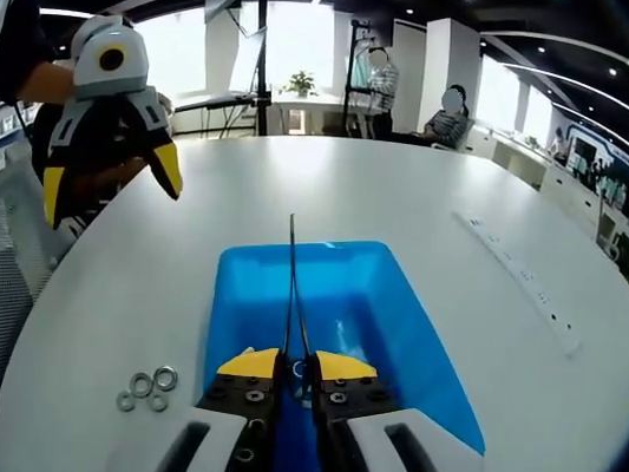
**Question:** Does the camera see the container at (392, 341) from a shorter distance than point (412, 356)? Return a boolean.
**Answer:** False

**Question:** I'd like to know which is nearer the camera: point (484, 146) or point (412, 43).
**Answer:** Point (484, 146).

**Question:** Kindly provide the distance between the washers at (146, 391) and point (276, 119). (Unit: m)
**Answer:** 2.60 m.

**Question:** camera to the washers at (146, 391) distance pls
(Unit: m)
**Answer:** 0.11 m.

